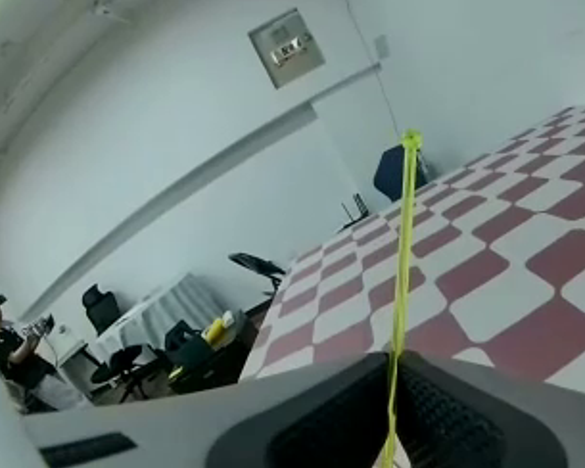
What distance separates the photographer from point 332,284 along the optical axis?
52.8 centimetres

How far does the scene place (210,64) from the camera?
7.775 ft

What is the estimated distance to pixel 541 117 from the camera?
0.737m

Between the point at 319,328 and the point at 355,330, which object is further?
the point at 319,328

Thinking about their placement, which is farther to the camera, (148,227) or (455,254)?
(148,227)

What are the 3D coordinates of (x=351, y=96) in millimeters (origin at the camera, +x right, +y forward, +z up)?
(455, 2275, 1167)

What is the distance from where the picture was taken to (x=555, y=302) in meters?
0.176

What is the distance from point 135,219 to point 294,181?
168.8 cm

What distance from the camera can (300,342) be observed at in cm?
41.8

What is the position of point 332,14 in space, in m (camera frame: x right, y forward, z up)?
(0.223, 2.069, 1.843)

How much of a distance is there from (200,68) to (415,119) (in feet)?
6.335

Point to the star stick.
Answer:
(403, 259)

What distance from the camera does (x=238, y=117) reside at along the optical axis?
2.466 meters

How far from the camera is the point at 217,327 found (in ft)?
5.222

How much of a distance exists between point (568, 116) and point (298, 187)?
7.377 feet

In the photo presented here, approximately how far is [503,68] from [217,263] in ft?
9.290

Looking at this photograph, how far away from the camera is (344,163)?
2.476m

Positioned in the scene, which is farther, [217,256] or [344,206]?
[217,256]
